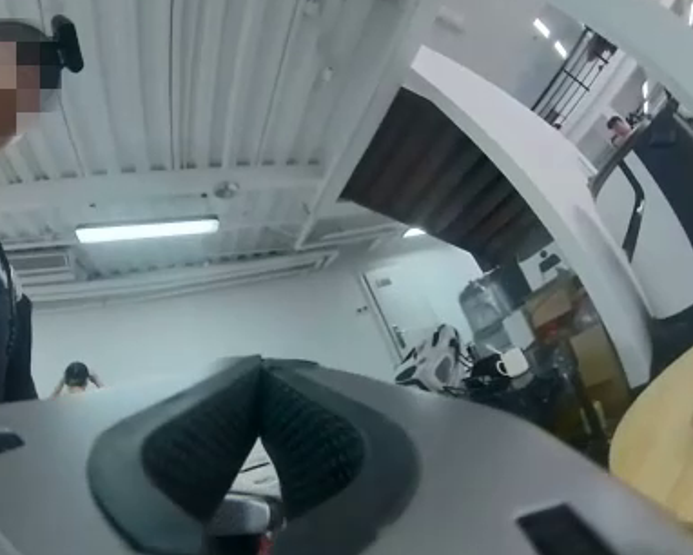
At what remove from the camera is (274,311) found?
3251 mm

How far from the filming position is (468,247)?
323.1 centimetres

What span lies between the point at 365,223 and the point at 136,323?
9.719ft

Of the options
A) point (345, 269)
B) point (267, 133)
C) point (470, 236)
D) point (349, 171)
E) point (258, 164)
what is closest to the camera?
point (267, 133)

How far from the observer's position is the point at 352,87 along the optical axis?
5.579ft

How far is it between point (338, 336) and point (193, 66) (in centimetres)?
315.6

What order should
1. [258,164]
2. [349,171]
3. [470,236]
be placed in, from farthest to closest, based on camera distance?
[470,236]
[349,171]
[258,164]

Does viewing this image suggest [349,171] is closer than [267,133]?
No

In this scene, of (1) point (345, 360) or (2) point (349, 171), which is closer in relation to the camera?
(2) point (349, 171)

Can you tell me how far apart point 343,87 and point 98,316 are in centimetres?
332.1

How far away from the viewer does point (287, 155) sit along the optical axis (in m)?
2.096

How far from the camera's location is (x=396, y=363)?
364.5 cm

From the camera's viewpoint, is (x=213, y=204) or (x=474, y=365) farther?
(x=213, y=204)

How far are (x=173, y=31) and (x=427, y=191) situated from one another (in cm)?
248.3

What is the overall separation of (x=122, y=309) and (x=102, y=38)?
2693mm

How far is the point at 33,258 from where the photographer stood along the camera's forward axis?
4.722ft

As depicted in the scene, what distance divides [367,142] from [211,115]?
4.037ft

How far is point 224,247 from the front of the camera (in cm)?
293.1

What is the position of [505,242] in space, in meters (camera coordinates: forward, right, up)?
(3.070, 1.797, 0.333)

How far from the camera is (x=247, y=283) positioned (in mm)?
3240

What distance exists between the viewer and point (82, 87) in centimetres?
79.3

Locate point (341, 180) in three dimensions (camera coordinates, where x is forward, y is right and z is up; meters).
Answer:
(2.379, -0.015, 0.857)

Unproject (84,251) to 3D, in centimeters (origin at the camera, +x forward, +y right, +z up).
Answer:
(189.6, -253.4, 14.6)
